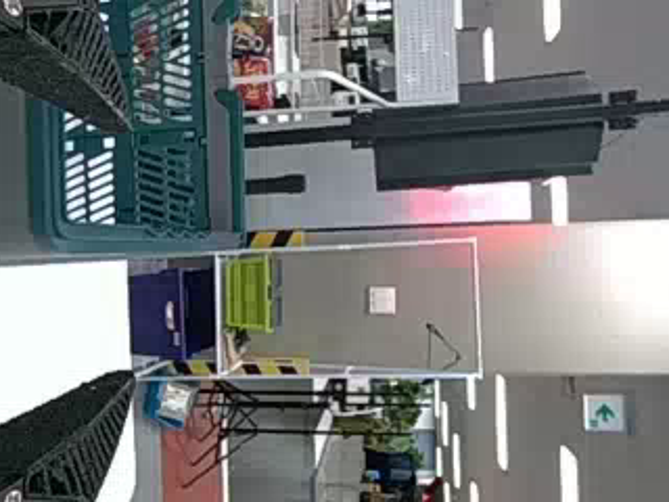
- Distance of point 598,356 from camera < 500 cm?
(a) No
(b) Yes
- (b) Yes
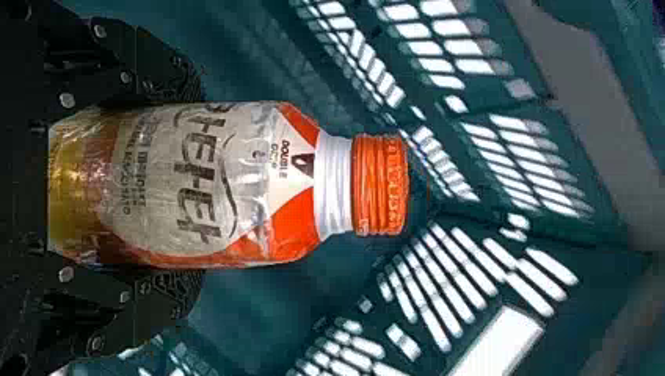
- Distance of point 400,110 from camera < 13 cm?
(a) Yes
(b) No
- (b) No
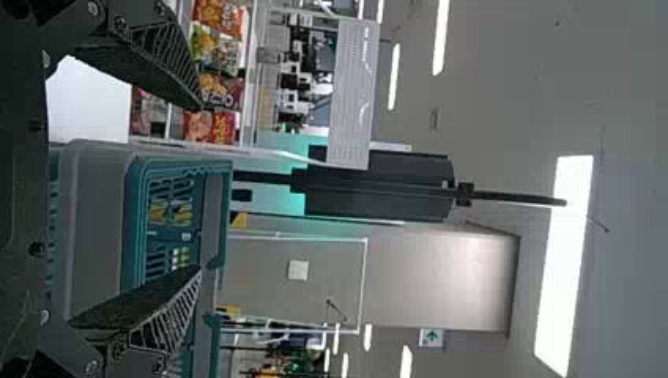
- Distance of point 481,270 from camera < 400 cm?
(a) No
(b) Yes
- (b) Yes
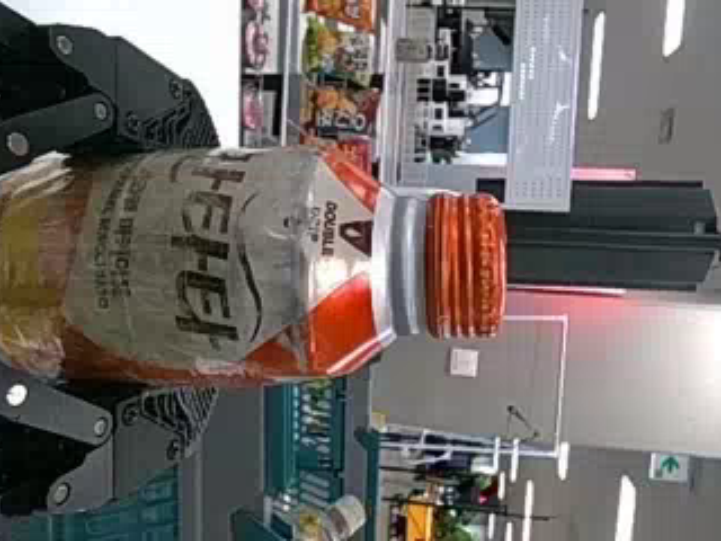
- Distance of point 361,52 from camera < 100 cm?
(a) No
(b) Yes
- (a) No
